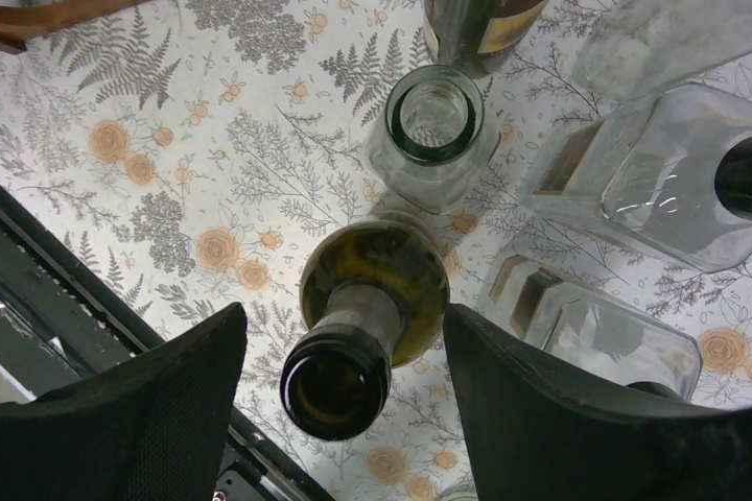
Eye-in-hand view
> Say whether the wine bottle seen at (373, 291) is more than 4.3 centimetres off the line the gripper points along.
Nope
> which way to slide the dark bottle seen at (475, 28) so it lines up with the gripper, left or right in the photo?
Left
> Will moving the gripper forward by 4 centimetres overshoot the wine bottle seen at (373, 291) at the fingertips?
Yep
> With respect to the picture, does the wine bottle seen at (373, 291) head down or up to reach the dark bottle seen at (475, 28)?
Up
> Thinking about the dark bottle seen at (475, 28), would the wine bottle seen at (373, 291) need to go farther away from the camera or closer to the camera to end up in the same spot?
Farther
